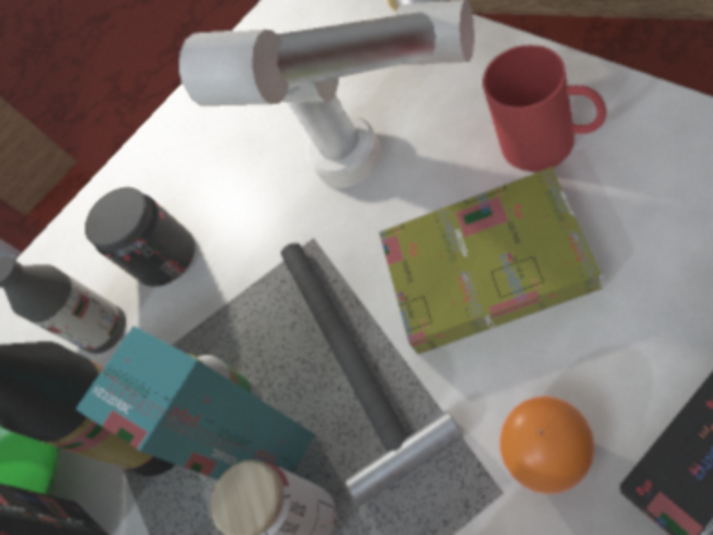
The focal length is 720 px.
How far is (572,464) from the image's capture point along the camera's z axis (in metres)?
0.564

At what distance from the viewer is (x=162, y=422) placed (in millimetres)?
522

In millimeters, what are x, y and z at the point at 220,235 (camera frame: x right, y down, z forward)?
(-160, -39, 869)

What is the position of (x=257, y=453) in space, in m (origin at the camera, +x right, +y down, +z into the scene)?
(-0.084, 0.159, 0.639)

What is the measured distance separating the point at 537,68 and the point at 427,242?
0.708 ft

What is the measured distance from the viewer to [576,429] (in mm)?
571

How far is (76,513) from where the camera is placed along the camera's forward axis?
740mm

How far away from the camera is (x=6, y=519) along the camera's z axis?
0.629 m

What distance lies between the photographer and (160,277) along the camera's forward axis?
840 millimetres

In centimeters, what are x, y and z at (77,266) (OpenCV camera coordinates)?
(-34.4, -0.3, 92.4)

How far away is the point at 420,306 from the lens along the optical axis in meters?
0.700

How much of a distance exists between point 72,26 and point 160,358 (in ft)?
7.533

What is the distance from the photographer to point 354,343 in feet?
2.376

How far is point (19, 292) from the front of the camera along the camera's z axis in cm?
74.1
